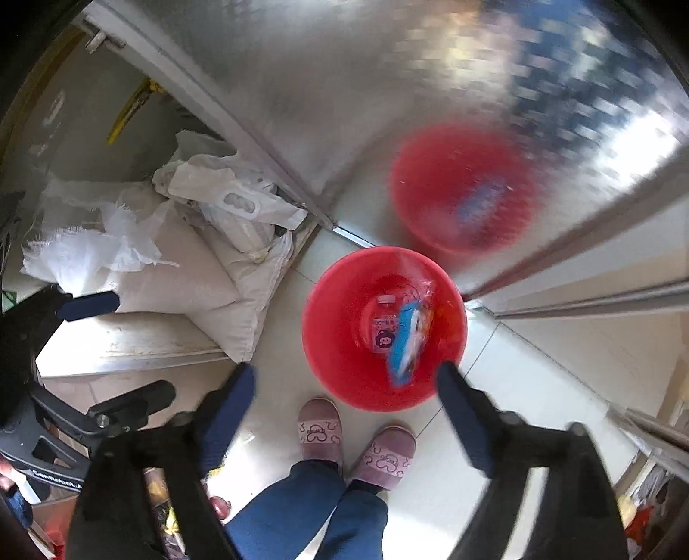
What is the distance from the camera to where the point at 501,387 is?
477 mm

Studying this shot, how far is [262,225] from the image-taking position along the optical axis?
38.7 centimetres

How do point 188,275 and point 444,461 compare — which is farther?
point 444,461

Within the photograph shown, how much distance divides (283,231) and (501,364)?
1.701 feet

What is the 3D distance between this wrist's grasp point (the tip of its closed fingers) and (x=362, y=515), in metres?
0.427

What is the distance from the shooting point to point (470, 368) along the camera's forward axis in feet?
1.656

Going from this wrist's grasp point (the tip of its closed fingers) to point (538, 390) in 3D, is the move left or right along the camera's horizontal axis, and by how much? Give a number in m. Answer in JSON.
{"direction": "right", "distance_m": 0.433}

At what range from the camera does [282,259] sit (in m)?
0.455

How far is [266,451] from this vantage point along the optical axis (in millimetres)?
570

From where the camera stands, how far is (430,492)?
48.0 cm

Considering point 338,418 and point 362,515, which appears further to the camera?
point 338,418

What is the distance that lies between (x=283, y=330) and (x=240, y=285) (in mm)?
179

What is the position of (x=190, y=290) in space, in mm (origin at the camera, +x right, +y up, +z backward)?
(-237, 6, -352)

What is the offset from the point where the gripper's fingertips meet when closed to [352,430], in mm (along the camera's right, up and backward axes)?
(15, -275, -415)

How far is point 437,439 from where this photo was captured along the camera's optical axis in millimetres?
503

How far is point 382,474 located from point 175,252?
22.36 inches

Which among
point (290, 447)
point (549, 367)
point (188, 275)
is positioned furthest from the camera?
point (290, 447)

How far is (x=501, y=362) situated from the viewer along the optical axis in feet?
1.593

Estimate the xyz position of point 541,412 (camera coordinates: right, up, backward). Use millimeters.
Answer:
(450, -271, -436)

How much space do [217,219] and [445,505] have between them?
2.548 feet

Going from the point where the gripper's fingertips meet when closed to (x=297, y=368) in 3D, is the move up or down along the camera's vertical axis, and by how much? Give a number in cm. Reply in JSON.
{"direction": "down", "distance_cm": 13.1}

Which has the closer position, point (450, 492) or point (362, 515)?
point (362, 515)

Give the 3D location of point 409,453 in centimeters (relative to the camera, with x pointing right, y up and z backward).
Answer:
(13.6, -34.0, -47.7)

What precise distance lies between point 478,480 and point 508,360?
0.997 feet

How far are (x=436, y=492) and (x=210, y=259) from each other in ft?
2.307

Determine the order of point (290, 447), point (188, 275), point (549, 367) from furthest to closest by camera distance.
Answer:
1. point (290, 447)
2. point (549, 367)
3. point (188, 275)

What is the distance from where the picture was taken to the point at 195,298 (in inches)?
14.43
